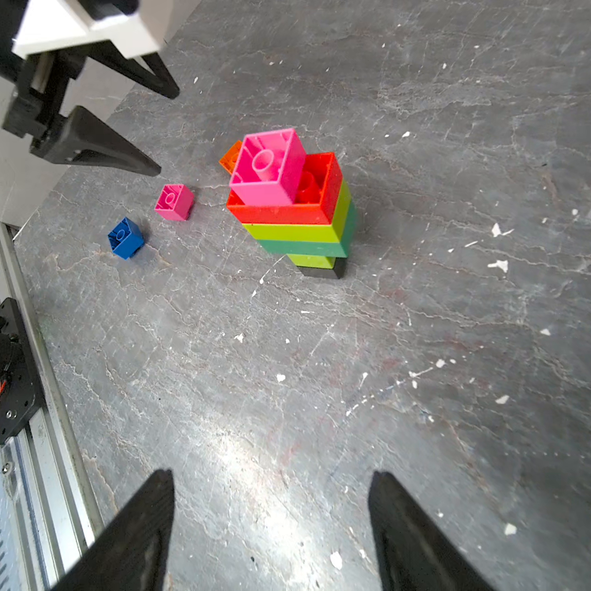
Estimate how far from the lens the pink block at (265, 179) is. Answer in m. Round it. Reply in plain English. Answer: Along the camera's viewing axis, the pink block at (265, 179) is 0.18 m out.
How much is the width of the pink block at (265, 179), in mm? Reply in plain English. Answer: From the image, the width of the pink block at (265, 179) is estimated at 37 mm.
